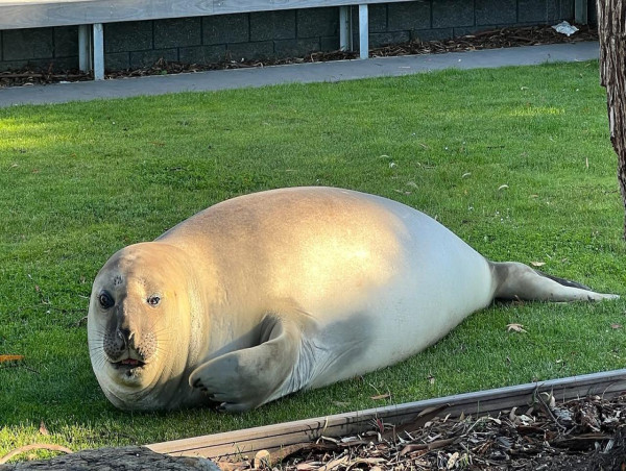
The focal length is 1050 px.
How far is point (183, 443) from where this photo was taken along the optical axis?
368cm

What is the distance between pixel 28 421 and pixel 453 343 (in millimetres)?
2050

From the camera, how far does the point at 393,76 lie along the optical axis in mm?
12242

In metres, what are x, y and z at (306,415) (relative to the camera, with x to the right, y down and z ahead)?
(-0.03, 0.75, 4.38)

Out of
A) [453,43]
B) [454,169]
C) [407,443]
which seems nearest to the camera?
[407,443]

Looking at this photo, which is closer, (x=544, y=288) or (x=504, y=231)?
(x=544, y=288)

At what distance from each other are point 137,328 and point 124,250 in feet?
1.44

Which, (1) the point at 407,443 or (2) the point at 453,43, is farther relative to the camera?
(2) the point at 453,43

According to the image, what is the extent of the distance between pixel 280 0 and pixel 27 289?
7.81 meters

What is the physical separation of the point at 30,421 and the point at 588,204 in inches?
175

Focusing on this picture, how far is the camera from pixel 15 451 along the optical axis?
3559 mm

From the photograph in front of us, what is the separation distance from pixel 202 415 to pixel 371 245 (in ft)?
3.87

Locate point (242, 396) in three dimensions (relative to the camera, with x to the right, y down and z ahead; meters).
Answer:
(-0.29, 0.66, 4.29)

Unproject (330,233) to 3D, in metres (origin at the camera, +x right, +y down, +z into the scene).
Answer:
(0.08, -0.01, 4.91)

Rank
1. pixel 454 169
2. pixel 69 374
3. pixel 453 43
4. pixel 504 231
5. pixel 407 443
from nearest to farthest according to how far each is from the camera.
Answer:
pixel 407 443
pixel 69 374
pixel 504 231
pixel 454 169
pixel 453 43

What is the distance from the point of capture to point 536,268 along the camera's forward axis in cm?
619

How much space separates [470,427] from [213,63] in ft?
33.4

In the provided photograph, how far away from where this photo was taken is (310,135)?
31.4 ft

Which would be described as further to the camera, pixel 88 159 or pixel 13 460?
pixel 88 159

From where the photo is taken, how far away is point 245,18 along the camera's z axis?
1348cm

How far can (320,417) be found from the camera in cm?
403

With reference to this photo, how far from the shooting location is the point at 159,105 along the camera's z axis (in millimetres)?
11008

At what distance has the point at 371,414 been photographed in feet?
12.8
